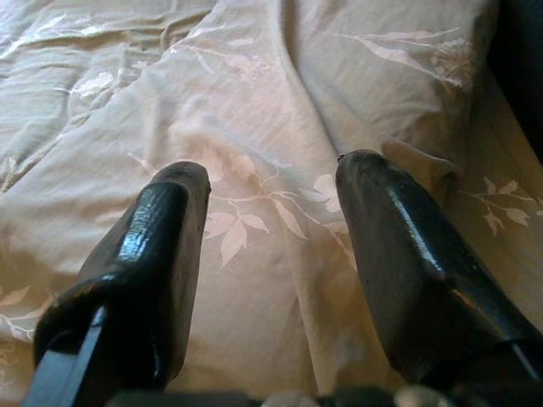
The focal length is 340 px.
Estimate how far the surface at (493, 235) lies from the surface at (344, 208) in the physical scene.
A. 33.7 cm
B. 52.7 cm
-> A
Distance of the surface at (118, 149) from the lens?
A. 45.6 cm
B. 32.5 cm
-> B
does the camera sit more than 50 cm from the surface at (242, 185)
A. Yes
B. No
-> B
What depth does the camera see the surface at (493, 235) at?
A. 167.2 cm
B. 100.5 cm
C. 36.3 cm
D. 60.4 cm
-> C
